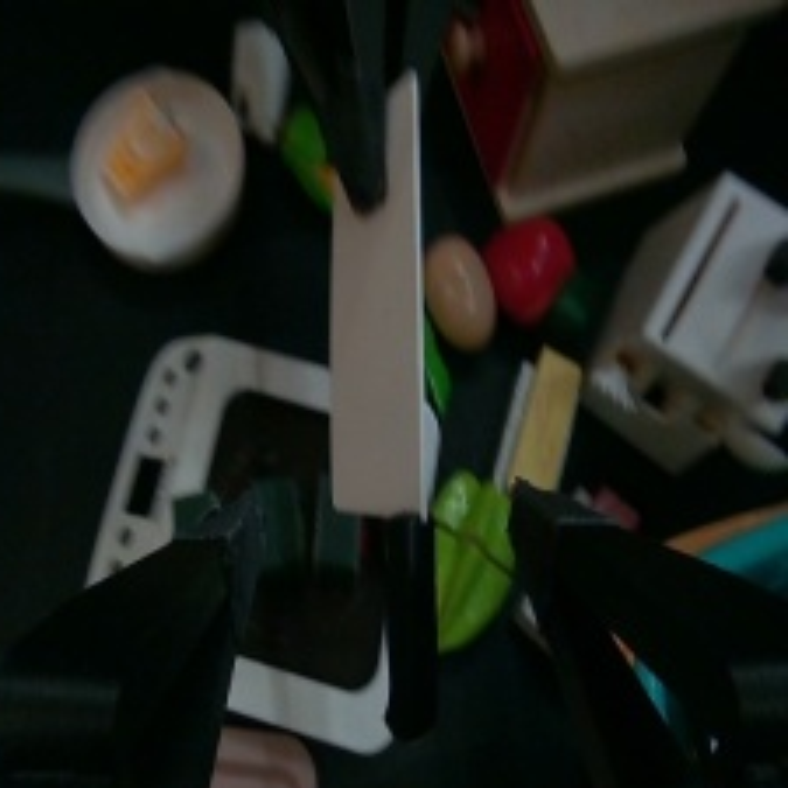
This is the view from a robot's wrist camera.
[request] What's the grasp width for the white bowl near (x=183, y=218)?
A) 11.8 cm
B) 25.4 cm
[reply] A
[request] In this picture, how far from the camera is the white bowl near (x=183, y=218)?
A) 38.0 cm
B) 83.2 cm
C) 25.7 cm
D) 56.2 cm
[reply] A
